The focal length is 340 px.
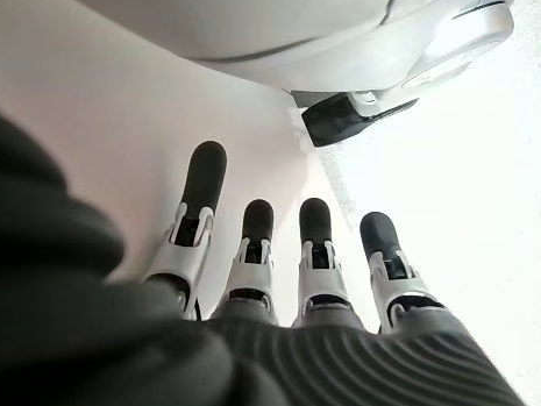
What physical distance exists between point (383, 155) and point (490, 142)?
145 millimetres

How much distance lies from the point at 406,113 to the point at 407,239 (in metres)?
0.194

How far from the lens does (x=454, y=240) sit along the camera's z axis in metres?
0.545

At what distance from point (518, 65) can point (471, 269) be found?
292mm

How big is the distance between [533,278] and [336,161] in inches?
13.25

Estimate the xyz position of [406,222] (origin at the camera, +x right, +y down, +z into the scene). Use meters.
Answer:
(0.216, 0.032, 0.560)

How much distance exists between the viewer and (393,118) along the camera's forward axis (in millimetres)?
544

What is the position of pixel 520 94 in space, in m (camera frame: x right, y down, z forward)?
(0.341, -0.147, 0.494)

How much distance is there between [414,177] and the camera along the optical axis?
0.549 meters

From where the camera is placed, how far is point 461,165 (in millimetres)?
529

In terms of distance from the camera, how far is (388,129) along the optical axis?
0.548m

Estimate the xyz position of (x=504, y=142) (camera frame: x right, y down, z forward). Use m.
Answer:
(0.330, -0.085, 0.509)

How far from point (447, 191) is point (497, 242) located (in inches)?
4.10

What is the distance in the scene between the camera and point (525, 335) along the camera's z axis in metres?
0.526

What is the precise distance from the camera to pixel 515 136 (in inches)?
19.82

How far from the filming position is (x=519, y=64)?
19.27 inches

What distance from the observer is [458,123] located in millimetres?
520
